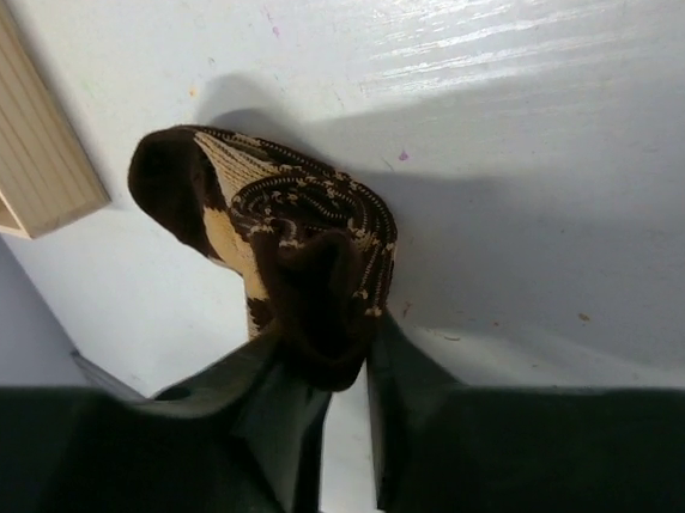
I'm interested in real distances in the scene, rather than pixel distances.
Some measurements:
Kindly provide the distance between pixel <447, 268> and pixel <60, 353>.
About 28.2 inches.
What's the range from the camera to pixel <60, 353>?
About 27.3 inches.
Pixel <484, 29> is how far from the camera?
About 4.1 inches.
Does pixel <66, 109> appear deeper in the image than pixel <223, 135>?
Yes.
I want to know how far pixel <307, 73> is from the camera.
About 5.6 inches.
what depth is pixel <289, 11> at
About 5.3 inches.
